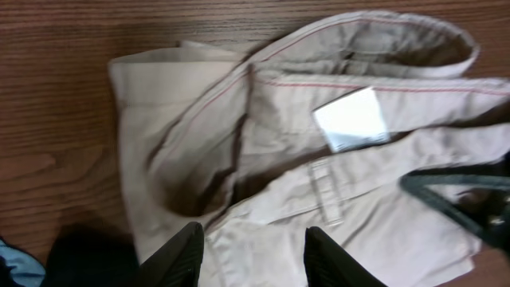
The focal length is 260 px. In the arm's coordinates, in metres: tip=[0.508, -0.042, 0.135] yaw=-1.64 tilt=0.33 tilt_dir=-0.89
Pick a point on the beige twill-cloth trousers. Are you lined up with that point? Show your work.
Beige twill-cloth trousers: pixel (224, 147)
Spot straight below the gripper: (216, 147)
Offset right in the picture ≈ 0.006 m
Offset up in the picture ≈ 0.000 m
Picture right, in the arm's axes = (cos(yaw), sin(yaw)) = (cos(-1.64), sin(-1.64)) = (-0.069, -0.998)
Picture up, in the arm's axes = (-sin(yaw), cos(yaw)) = (0.998, -0.069)
Move = offset right × picture right + offset up × picture up = 0.006 × (-0.069, -0.998) + 0.000 × (0.998, -0.069) = (0.000, -0.006) m
Goal = tip + move = (0.508, -0.042) + (0.000, -0.006) = (0.508, -0.048) m
Length of the move = √(0.000² + (-0.006)²) = 0.006 m
Lined up (within 0.02 m)? 0.006 < 0.02, so yes
